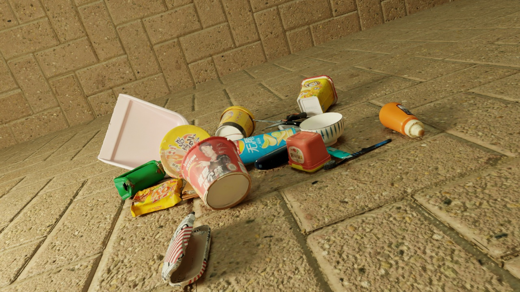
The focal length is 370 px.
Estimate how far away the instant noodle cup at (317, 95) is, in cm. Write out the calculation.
Endpoints: (317, 76), (317, 114)
True size ≈ 13.1 cm
Size in pixels = 114 − 76 = 38 px
Depth = focal length × true size / size in pixels = 370 × 13.1 / 38 = 127.6 cm
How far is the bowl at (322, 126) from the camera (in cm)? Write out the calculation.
Endpoints: (299, 127), (343, 127)
True size ≈ 11.7 cm
Size in pixels = 343 − 299 = 44 px
Depth = focal length × true size / size in pixels = 370 × 11.7 / 44 = 98.4 cm
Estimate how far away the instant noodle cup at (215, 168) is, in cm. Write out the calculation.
Endpoints: (199, 141), (231, 207)
True size ≈ 15.9 cm
Size in pixels = √((231 − 199)² + (207 − 141)²) = 73 px
Depth = focal length × true size / size in pixels = 370 × 15.9 / 73 = 80.6 cm
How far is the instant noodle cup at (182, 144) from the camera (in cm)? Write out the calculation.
Endpoints: (198, 126), (167, 174)
True size ≈ 15.0 cm
Size in pixels = √((198 − 167)² + (174 − 126)²) = 57 px
Depth = focal length × true size / size in pixels = 370 × 15.0 / 57 = 97.4 cm
